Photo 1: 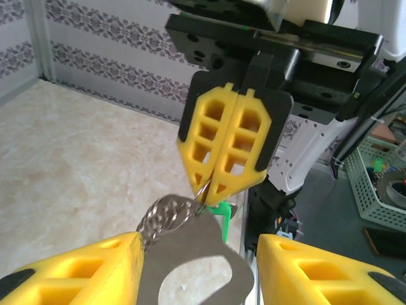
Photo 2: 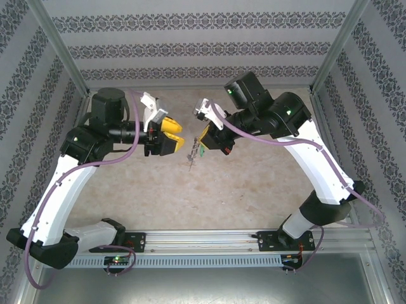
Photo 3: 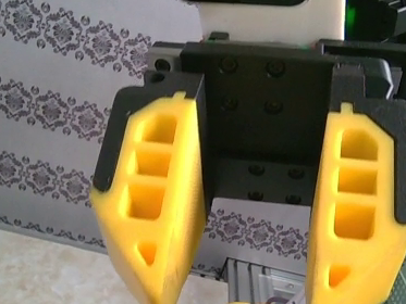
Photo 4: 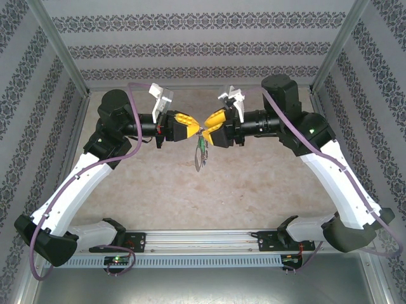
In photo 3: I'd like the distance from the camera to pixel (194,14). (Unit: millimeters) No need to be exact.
663mm
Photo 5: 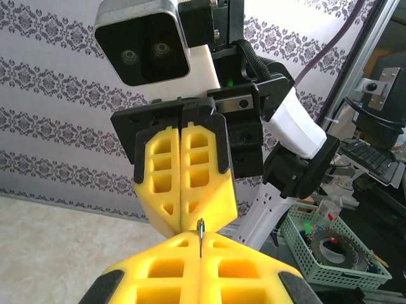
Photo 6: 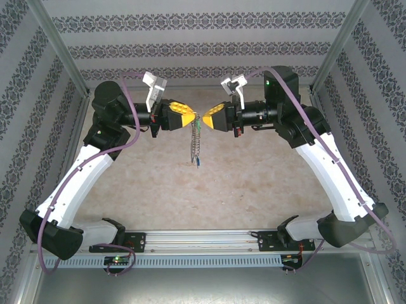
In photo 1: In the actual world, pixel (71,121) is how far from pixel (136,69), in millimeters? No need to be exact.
253mm
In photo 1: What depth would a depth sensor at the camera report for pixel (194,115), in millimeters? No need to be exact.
132mm
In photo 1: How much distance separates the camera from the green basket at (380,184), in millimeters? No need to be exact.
720mm
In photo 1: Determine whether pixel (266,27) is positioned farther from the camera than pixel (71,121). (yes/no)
no
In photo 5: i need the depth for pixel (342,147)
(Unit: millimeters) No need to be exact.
719mm
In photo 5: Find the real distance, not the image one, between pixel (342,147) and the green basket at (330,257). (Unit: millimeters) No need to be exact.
356mm
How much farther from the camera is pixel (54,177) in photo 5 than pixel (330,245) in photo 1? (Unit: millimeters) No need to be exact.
161mm
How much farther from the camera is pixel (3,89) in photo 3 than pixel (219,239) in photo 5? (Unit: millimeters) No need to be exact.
649mm
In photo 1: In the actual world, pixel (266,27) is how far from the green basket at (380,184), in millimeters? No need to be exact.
796mm
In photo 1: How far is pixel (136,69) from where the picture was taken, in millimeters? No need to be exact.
789mm
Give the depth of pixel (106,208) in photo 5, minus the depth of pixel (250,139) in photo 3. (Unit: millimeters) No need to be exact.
666mm
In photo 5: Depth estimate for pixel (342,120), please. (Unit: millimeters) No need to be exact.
743mm
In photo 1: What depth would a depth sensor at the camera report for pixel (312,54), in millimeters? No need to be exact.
119mm
